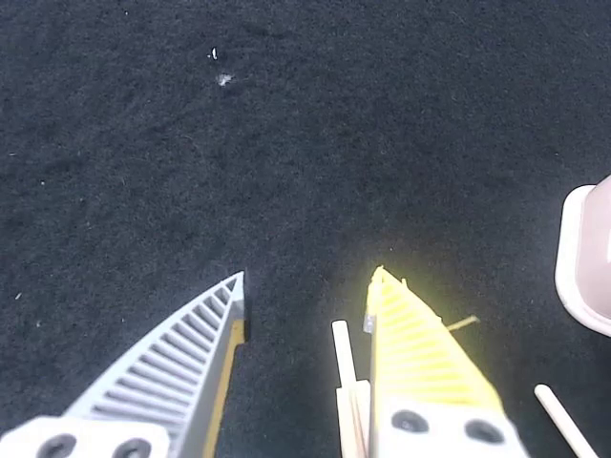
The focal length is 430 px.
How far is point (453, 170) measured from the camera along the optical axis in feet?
0.703

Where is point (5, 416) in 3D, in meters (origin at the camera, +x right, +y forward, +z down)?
(-0.103, 0.147, 0.064)

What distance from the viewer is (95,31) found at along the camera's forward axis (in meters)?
0.222

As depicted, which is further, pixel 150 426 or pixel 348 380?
pixel 348 380

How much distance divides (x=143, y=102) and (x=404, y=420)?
187 mm

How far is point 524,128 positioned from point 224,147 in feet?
0.519

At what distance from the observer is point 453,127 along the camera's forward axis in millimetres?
226

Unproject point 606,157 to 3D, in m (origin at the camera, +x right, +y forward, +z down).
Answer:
(0.161, 0.230, -0.038)

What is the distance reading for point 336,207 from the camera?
198 mm

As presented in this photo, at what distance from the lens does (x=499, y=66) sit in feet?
0.812

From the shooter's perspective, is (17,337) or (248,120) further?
(248,120)

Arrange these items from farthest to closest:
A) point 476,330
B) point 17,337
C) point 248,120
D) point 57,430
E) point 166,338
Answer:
point 248,120, point 476,330, point 17,337, point 166,338, point 57,430

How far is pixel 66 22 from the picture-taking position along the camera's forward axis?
22.2cm

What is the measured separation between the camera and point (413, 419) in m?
0.077

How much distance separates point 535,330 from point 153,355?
0.534ft

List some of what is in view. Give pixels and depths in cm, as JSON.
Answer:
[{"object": "single chopstick", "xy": [344, 383], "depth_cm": 16.7}, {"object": "black counter", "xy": [287, 114], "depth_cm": 21.6}]

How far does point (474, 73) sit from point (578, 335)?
0.146 m

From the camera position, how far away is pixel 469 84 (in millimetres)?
239
